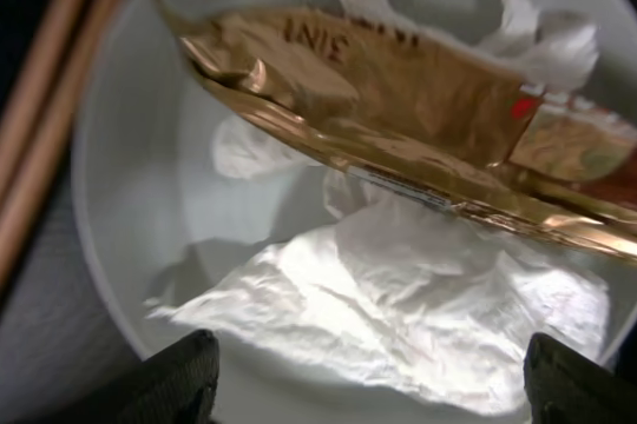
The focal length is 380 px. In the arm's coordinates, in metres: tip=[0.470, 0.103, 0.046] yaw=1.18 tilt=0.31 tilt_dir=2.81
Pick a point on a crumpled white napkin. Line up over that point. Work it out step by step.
Crumpled white napkin: pixel (407, 293)
Where the gripper would land: (371, 306)
Offset right in the picture ≈ 0.011 m
Offset up in the picture ≈ 0.005 m
Picture right, in the arm's axes = (cos(yaw), sin(yaw)) = (cos(1.18), sin(1.18)) = (0.381, 0.925)
Picture up, in the arm's axes = (-sin(yaw), cos(yaw)) = (-0.925, 0.381)
Move = offset right * picture right + offset up * picture up = 0.011 * (0.381, 0.925) + 0.005 * (-0.925, 0.381) = (0.000, 0.012) m
New position = tip + move = (0.470, 0.103) + (0.000, 0.012) = (0.470, 0.115) m
Length of the move = sqrt(0.000^2 + 0.012^2) = 0.012 m
Lined up to begin with (within 0.02 m)? 0.012 < 0.02, so yes
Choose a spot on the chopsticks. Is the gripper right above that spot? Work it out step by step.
Chopsticks: pixel (30, 130)
Where the gripper would land: (371, 306)
Offset right in the picture ≈ -0.126 m
Offset up in the picture ≈ 0.057 m
Picture right, in the arm's axes = (cos(yaw), sin(yaw)) = (cos(1.18), sin(1.18)) = (0.381, 0.925)
Picture up, in the arm's axes = (-sin(yaw), cos(yaw)) = (-0.925, 0.381)
Move = offset right * picture right + offset up * picture up = -0.126 * (0.381, 0.925) + 0.057 * (-0.925, 0.381) = (-0.101, -0.095) m
New position = tip + move = (0.470, 0.103) + (-0.101, -0.095) = (0.369, 0.008) m
Length of the move = sqrt((-0.101)^2 + (-0.095)^2) = 0.139 m
Lined up (within 0.02 m)? 0.139 >= 0.02, so no
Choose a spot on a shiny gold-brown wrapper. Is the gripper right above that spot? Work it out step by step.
Shiny gold-brown wrapper: pixel (385, 106)
Where the gripper would land: (371, 306)
Offset right in the picture ≈ 0.004 m
Offset up in the picture ≈ 0.061 m
Picture right, in the arm's axes = (cos(yaw), sin(yaw)) = (cos(1.18), sin(1.18)) = (0.381, 0.925)
Picture up, in the arm's axes = (-sin(yaw), cos(yaw)) = (-0.925, 0.381)
Move = offset right * picture right + offset up * picture up = 0.004 * (0.381, 0.925) + 0.061 * (-0.925, 0.381) = (-0.055, 0.027) m
New position = tip + move = (0.470, 0.103) + (-0.055, 0.027) = (0.415, 0.130) m
Length of the move = sqrt((-0.055)^2 + 0.027^2) = 0.061 m
Lined up (within 0.02 m)? 0.061 >= 0.02, so no
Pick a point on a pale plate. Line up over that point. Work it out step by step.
Pale plate: pixel (125, 236)
Where the gripper would land: (371, 306)
Offset right in the picture ≈ -0.086 m
Offset up in the picture ≈ 0.021 m
Picture right, in the arm's axes = (cos(yaw), sin(yaw)) = (cos(1.18), sin(1.18)) = (0.381, 0.925)
Picture up, in the arm's axes = (-sin(yaw), cos(yaw)) = (-0.925, 0.381)
Move = offset right * picture right + offset up * picture up = -0.086 * (0.381, 0.925) + 0.021 * (-0.925, 0.381) = (-0.052, -0.072) m
New position = tip + move = (0.470, 0.103) + (-0.052, -0.072) = (0.418, 0.031) m
Length of the move = sqrt((-0.052)^2 + (-0.072)^2) = 0.089 m
Lined up to begin with (within 0.02 m)? 0.089 >= 0.02, so no
